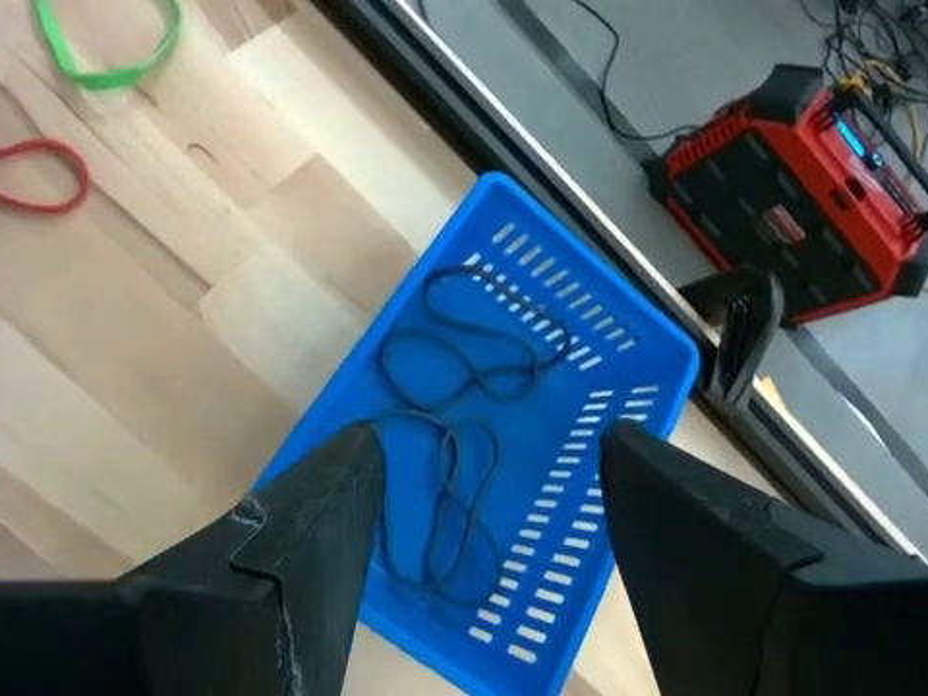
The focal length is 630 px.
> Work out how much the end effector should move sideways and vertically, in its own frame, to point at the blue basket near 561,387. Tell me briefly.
The gripper should go 43 millimeters right and 63 millimeters down.
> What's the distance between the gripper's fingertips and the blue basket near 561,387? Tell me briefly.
The gap is 179 millimeters.
